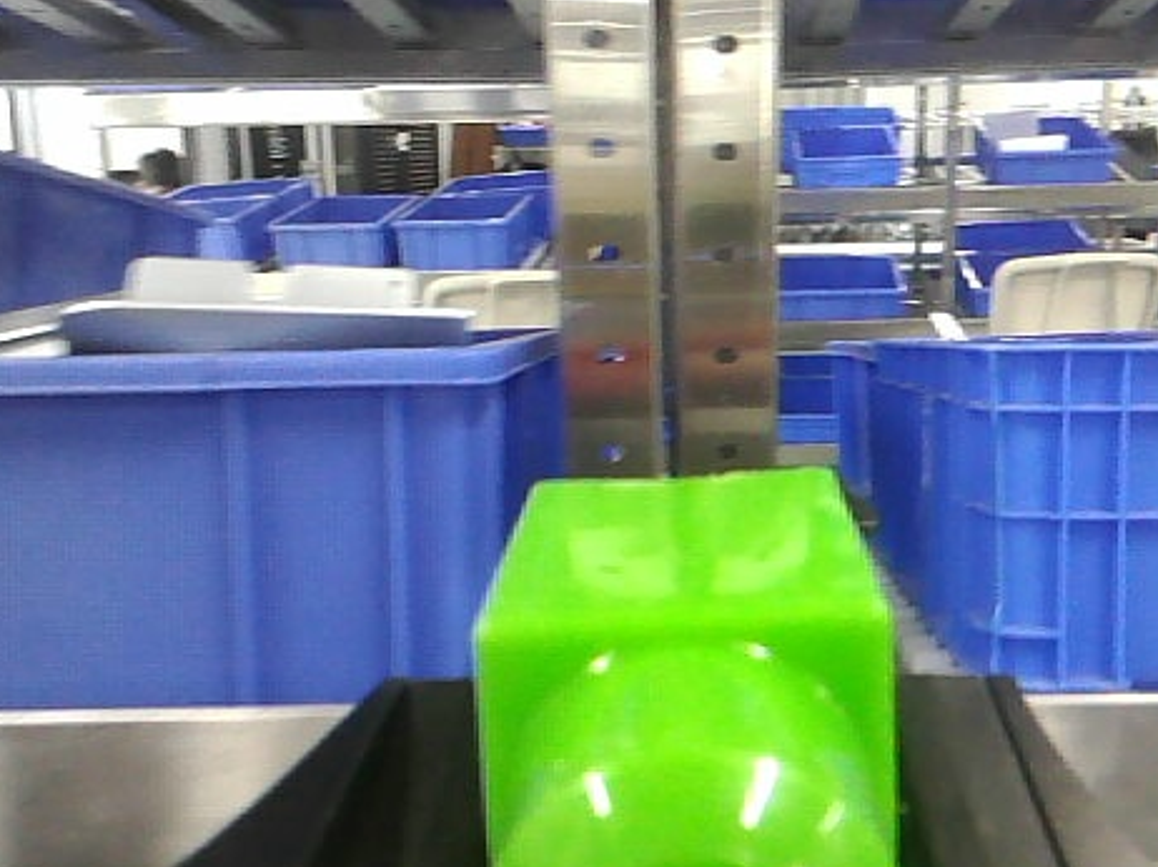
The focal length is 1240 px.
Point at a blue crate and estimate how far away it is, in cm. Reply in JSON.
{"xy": [204, 524], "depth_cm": 51.3}
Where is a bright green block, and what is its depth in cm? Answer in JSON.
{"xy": [680, 587], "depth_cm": 9.5}
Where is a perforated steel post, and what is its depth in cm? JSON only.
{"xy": [655, 161], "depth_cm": 60.2}
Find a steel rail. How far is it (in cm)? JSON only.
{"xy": [53, 813], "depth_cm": 50.2}
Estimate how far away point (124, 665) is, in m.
0.52
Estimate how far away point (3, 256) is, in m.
0.89
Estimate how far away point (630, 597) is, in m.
0.09
